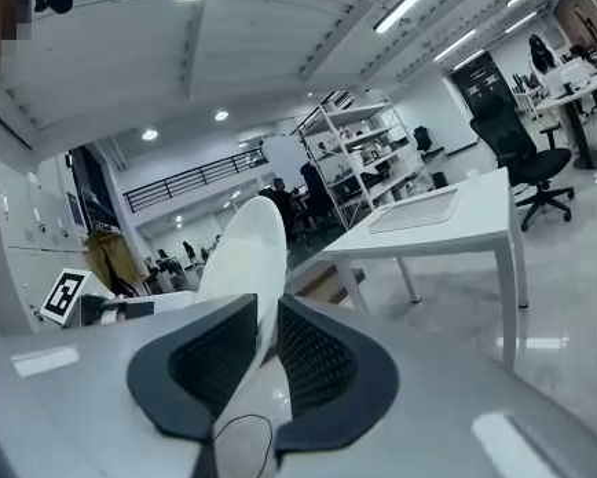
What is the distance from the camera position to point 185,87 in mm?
1658

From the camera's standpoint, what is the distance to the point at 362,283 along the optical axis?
1.97 m

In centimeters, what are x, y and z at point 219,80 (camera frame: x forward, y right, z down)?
(192.8, -93.3, -189.2)

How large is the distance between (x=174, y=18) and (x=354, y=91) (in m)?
3.45

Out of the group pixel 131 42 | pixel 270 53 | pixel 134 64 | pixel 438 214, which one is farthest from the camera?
pixel 270 53

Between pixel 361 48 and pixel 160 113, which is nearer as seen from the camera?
pixel 160 113

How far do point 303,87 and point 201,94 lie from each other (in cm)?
164.3

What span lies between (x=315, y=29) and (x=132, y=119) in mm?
2357

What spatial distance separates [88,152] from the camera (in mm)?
3610

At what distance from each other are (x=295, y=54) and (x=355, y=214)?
7.392ft

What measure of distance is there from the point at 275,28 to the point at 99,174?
241.37 inches

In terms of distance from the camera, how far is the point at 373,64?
312.0cm

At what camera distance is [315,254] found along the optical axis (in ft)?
8.63

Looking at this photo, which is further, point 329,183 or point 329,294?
point 329,183

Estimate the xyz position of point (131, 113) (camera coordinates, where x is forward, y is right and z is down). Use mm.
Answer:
(1465, -1709, -1227)

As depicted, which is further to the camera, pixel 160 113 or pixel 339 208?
pixel 339 208

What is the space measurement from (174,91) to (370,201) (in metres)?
2.57

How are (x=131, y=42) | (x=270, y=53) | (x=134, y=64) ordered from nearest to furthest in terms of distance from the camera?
(x=131, y=42), (x=134, y=64), (x=270, y=53)

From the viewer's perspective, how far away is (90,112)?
1.21m

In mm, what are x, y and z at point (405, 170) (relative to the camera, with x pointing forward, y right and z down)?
(3028, 1716, -1030)

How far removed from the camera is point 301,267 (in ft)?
8.11

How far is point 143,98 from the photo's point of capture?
4.928 ft

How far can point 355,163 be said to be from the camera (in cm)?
233.1
